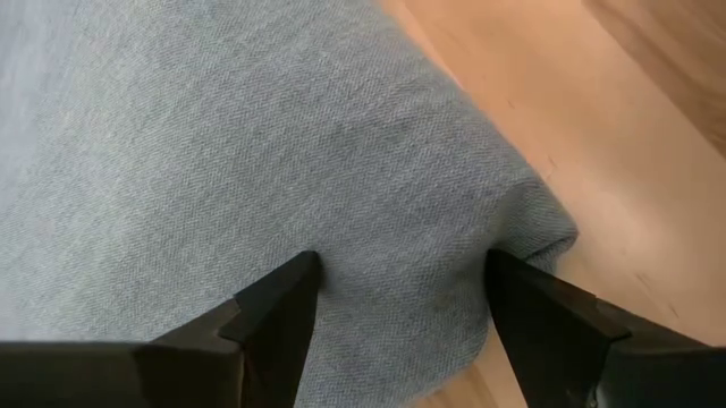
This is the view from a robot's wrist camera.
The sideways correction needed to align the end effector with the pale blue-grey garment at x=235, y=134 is 6cm to the left.
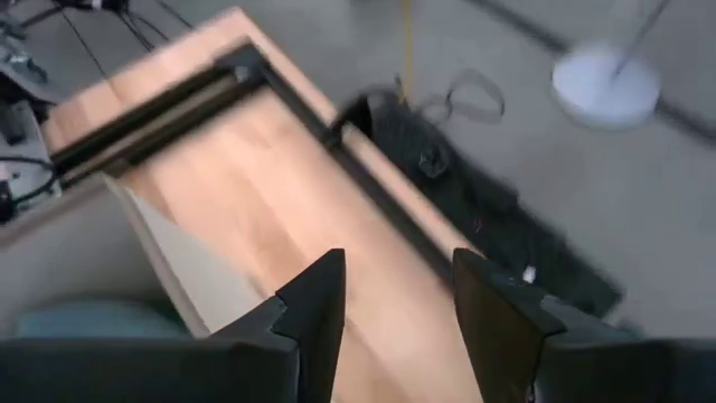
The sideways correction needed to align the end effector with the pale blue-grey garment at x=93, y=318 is 20cm to the left.
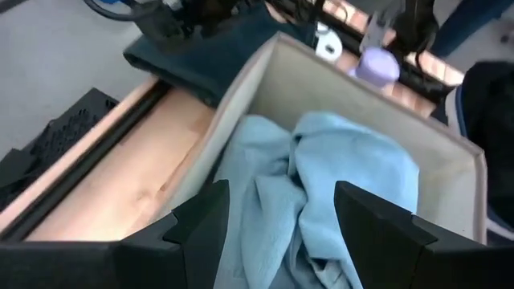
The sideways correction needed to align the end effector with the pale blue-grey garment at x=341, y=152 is 6cm to the right.
